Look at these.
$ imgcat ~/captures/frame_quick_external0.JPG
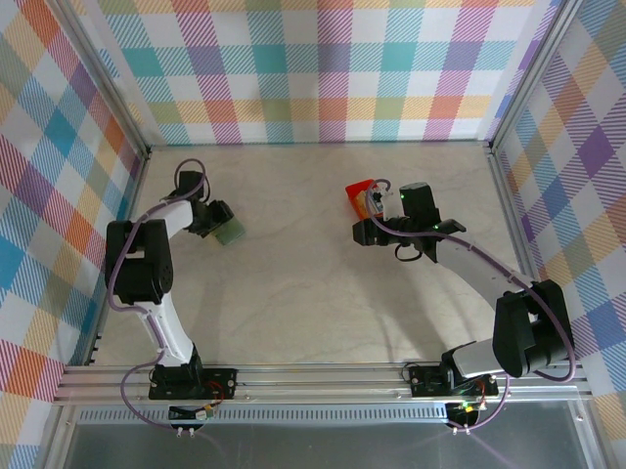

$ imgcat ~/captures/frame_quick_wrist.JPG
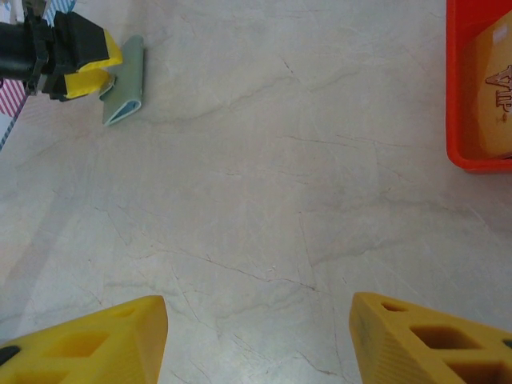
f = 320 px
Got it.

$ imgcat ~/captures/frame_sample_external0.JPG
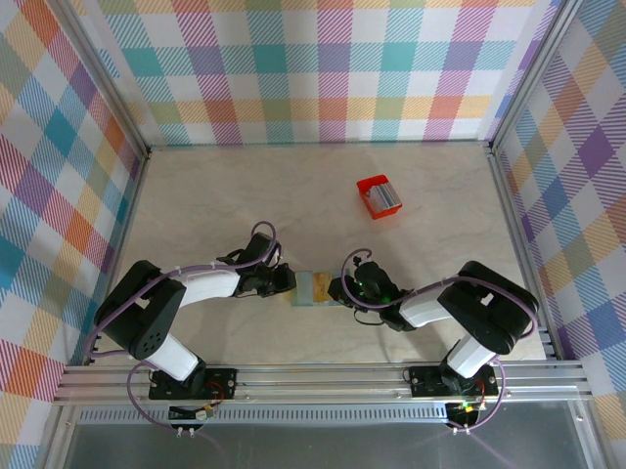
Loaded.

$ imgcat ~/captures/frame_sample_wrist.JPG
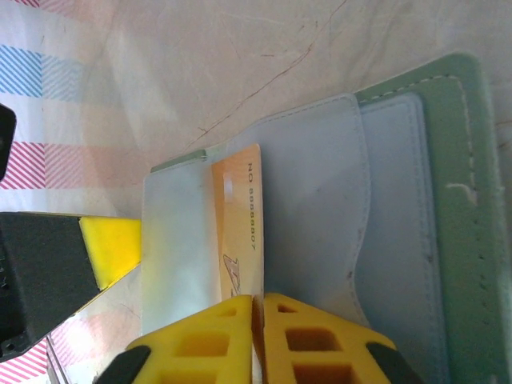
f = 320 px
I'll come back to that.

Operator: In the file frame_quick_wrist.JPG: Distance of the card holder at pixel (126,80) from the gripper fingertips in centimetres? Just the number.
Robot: 38.6
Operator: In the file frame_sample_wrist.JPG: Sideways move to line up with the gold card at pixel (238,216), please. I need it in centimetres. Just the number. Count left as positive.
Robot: 0.6
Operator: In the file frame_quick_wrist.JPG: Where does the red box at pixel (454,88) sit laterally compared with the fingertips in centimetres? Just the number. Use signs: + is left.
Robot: -11.6
